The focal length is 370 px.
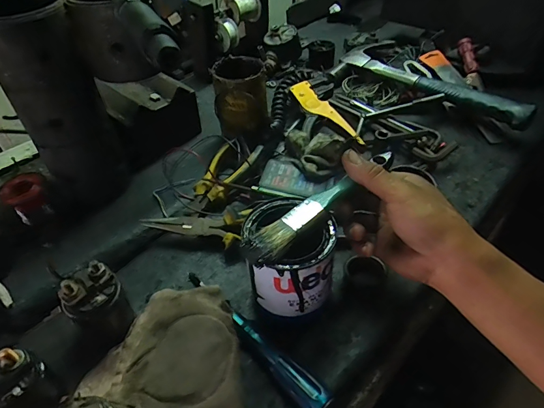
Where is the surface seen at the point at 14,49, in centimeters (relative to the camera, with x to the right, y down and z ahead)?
(-24.7, -14.8, 35.4)

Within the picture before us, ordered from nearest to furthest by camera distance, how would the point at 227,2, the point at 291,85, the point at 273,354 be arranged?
the point at 273,354 < the point at 291,85 < the point at 227,2

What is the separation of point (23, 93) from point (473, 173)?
0.561 metres

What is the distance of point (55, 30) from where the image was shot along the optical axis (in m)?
0.364

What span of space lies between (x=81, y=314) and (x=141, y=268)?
108 millimetres

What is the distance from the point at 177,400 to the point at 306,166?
0.993 ft

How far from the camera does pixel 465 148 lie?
563 millimetres

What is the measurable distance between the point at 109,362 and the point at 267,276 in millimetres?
173

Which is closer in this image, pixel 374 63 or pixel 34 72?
pixel 34 72

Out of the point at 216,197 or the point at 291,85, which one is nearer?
the point at 216,197

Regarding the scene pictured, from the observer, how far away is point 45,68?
0.372 metres

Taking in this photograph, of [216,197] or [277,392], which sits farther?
[216,197]

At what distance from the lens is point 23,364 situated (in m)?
0.275

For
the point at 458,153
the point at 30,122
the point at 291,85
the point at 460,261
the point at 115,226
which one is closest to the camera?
the point at 460,261

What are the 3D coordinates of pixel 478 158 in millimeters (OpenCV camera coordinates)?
(302, -66, 540)

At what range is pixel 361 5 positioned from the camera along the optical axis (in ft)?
2.969

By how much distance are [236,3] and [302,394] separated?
643 millimetres

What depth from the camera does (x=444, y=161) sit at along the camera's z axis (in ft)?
1.767

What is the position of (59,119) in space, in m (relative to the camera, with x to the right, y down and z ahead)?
(-0.233, -0.092, 0.404)

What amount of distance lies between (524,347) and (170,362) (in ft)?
0.975

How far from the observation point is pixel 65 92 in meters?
0.393

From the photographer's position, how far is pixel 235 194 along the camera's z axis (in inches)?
19.21

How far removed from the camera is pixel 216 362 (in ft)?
1.074
